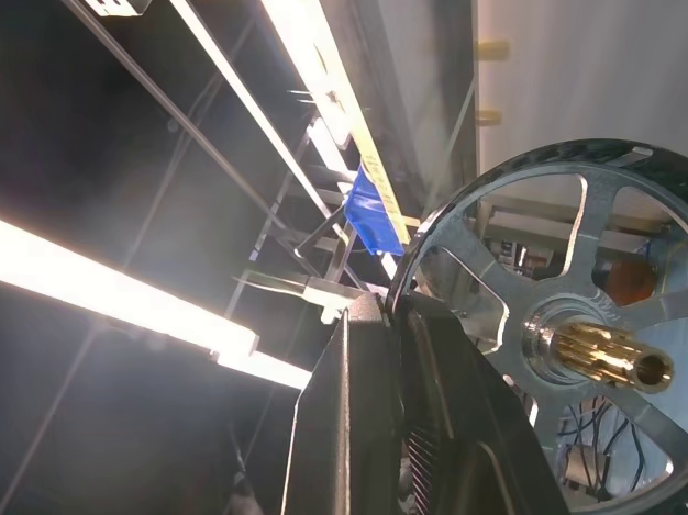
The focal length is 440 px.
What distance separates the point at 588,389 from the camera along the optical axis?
10.0cm

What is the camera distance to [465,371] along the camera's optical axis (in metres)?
0.069

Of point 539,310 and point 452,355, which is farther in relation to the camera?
point 539,310

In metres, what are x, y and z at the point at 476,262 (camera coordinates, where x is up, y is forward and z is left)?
(-0.001, 0.096, -0.029)

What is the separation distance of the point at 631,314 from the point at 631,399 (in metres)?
0.020

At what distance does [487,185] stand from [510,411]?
48mm

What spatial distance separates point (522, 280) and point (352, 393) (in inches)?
2.11

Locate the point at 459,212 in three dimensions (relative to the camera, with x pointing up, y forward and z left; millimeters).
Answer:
(10, 94, -25)

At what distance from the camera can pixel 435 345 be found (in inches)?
2.88

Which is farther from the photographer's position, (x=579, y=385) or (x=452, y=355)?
(x=579, y=385)

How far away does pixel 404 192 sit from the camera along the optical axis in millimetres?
686

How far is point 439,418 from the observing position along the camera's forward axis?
0.063 metres

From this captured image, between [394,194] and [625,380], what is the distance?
0.599 m

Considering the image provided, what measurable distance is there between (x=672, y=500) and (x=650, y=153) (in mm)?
83

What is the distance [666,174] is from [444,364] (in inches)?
2.97

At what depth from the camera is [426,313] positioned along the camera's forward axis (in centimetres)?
8.1

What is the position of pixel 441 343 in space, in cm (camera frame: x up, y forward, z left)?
(-1.5, 7.4, -1.6)

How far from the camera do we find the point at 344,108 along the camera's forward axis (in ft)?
1.546

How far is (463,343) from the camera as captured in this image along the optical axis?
2.97 inches

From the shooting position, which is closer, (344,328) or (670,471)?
(344,328)

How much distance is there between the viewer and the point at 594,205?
4.04 inches
